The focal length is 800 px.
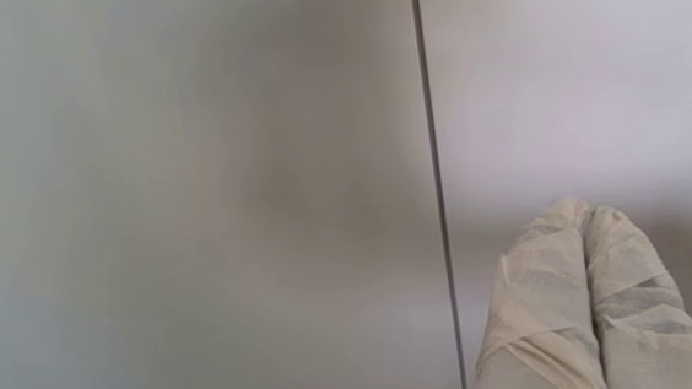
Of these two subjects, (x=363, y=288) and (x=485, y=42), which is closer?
(x=485, y=42)

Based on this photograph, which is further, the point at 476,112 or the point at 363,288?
the point at 363,288

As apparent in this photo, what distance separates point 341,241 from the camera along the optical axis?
0.634m

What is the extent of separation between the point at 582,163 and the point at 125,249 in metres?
0.366

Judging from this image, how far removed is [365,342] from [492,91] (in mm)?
307

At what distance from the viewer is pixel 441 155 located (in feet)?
1.826

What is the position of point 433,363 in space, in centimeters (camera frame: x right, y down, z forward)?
(8.3, 16.0, 74.3)

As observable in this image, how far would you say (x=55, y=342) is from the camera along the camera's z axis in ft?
2.582

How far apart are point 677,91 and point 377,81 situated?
19.1 cm

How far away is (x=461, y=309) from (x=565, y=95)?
0.796 feet

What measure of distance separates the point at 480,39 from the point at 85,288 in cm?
41.6

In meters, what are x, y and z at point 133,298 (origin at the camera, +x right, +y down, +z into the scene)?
(-0.177, 0.091, 0.726)

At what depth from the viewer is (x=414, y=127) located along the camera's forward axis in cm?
54.3

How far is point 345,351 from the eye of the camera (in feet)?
2.439

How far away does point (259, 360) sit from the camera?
77.1 cm

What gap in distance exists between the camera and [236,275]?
682mm

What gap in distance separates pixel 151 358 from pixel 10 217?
0.197 meters

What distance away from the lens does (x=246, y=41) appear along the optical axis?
51.7 cm

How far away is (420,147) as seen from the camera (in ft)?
1.819

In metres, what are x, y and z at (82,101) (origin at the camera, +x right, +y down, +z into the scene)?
(-0.165, -0.058, 0.572)

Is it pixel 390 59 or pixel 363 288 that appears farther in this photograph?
pixel 363 288
